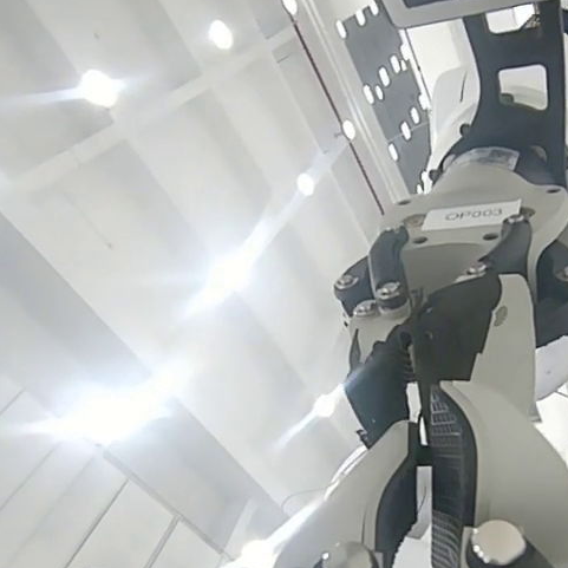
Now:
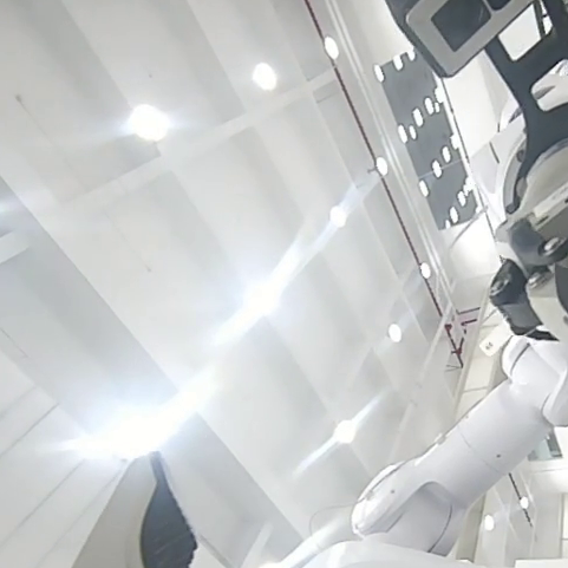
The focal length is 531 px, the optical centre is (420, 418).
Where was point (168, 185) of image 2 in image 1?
[123, 155]
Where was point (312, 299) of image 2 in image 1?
[283, 272]
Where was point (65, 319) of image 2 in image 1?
[24, 301]
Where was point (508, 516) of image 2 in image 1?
hidden
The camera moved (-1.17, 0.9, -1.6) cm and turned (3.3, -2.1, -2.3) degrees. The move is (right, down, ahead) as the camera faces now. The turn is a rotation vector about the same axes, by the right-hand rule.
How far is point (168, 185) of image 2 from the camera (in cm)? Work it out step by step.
Match in image 1: (123, 155)
Lens distortion: small
Corrected for the turn = (123, 155) rotated by (-3.3, 2.1, 2.3) degrees = (165, 186)
Parallax in x = 165 - 168 = -3 px, too small to triangulate
Depth: about 513.3 cm
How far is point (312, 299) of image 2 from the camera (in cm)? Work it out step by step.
Match in image 1: (283, 272)
Lens distortion: small
Corrected for the turn = (283, 272) rotated by (-3.3, 2.1, 2.3) degrees = (311, 301)
Parallax in y = 301 - 299 = 2 px, too small to triangulate
Depth: about 628.3 cm
